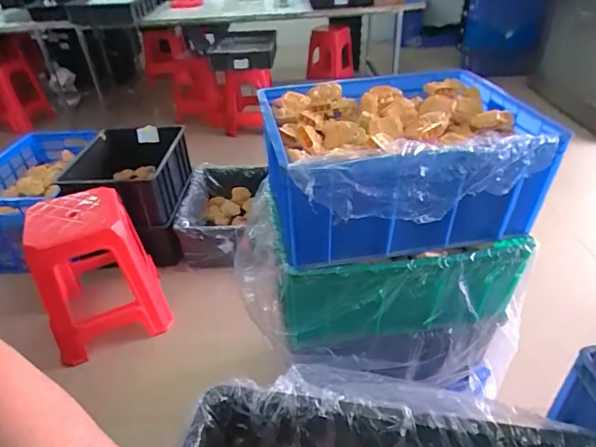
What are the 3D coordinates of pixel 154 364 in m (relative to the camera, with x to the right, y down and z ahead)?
(-0.488, 0.479, 1.418)

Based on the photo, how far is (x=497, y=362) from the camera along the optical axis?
1.051m

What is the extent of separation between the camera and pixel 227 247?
159.0 cm

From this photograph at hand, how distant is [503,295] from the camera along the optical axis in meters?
0.880

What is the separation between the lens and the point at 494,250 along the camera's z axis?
2.735ft

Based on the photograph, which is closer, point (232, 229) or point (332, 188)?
point (332, 188)

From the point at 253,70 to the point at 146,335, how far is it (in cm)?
133.7

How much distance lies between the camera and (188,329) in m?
1.475

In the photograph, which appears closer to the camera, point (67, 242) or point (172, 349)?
point (67, 242)

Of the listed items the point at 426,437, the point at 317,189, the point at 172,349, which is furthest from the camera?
the point at 172,349

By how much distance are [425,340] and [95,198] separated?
111.7 cm

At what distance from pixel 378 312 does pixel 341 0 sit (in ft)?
6.223

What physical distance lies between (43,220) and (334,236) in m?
1.033

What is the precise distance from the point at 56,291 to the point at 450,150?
1.215 m

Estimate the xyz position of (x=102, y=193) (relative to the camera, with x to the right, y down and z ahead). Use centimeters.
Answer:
(-64.6, -9.9, 138.3)

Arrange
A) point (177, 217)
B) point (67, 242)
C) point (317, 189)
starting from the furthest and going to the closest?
point (177, 217)
point (67, 242)
point (317, 189)

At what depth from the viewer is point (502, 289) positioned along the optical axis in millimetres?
871

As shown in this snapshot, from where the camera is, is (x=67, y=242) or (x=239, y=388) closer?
(x=239, y=388)

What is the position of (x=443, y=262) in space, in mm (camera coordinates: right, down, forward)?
(278, 74, 801)

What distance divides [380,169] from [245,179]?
1.233m

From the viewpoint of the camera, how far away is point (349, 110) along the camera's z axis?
89.5cm

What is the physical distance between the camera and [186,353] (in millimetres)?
1423

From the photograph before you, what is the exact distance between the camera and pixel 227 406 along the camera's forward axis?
57.4 cm
